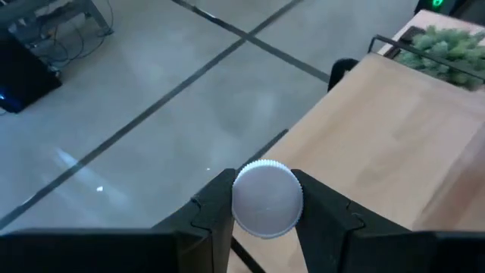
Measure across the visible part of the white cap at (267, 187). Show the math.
True span ≈ 2.7 cm
Edges: (267, 160), (267, 238)
Apparent span = 238 - 160 = 78 px
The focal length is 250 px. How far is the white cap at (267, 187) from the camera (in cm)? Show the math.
Depth = focal length * true span / apparent span = 250 * 2.7 / 78 = 8.7 cm
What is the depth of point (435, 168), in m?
0.315
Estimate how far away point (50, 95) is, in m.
2.110
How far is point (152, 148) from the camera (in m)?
1.635
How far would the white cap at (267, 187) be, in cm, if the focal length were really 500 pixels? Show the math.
Depth = focal length * true span / apparent span = 500 * 2.7 / 78 = 17.3 cm
